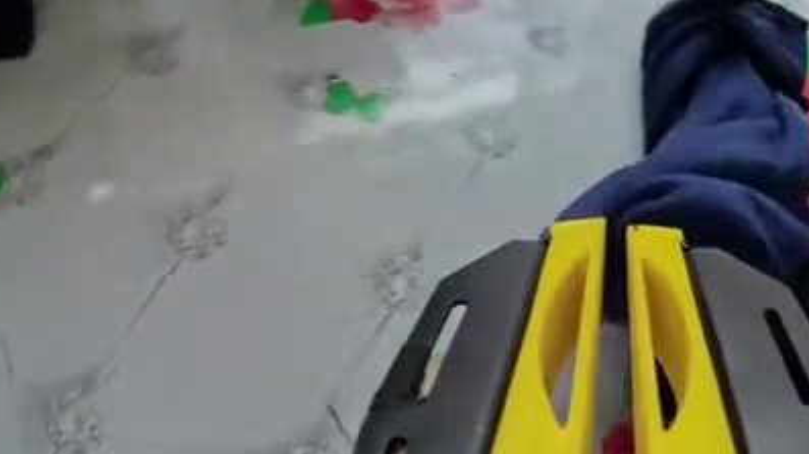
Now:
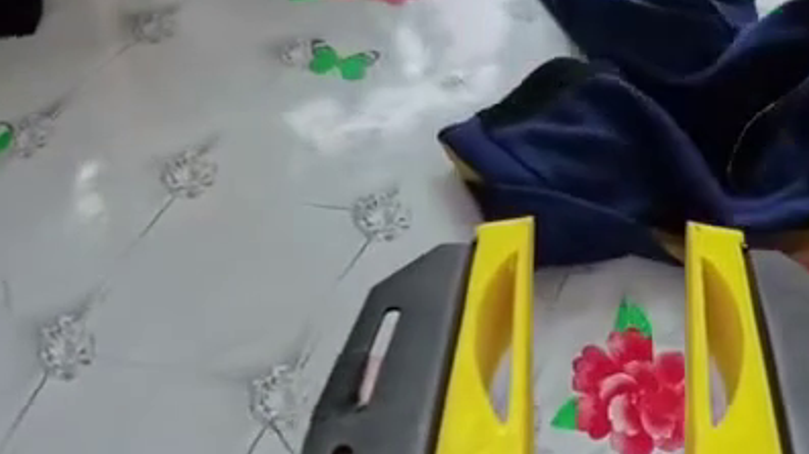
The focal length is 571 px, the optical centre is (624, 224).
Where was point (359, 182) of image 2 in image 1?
[380, 243]
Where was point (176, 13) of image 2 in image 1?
[179, 38]
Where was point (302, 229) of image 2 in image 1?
[319, 295]
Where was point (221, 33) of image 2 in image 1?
[228, 64]
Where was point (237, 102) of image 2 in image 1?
[246, 147]
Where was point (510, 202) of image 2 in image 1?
hidden
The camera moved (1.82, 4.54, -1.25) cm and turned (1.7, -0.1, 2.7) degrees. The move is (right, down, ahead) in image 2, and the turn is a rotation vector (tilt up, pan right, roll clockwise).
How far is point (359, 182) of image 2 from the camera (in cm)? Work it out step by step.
Same point in image 1: (380, 243)
Lens distortion: too large to triangulate
Depth by eye ≈ 28.6 cm
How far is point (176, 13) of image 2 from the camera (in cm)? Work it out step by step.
Same point in image 1: (179, 38)
Lens distortion: too large to triangulate
Depth by eye ≈ 28.6 cm
